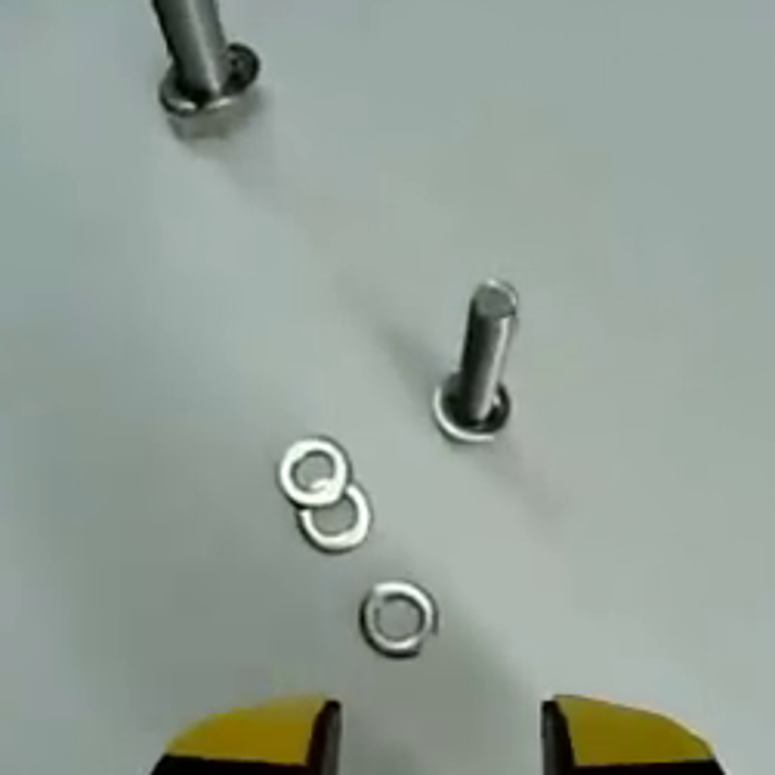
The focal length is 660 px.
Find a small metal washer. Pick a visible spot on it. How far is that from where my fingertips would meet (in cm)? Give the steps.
Where the fingertips would meet: pixel (470, 682), depth: about 12.8 cm
Small metal washer: pixel (399, 646), depth: about 15.2 cm
Ahead = object depth - fingertip depth = 15.2 - 12.8 = 2.4 cm
Right of the fingertips: about -1.5 cm
Down from the fingertips: about 0.1 cm
Distance = sqrt(ahead^2 + right^2 + down^2) = sqrt(2.4^2 + (-1.5)^2 + 0.1^2) = 2.8 cm
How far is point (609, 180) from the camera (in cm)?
20.0
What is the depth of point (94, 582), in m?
0.157
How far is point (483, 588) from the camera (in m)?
0.158
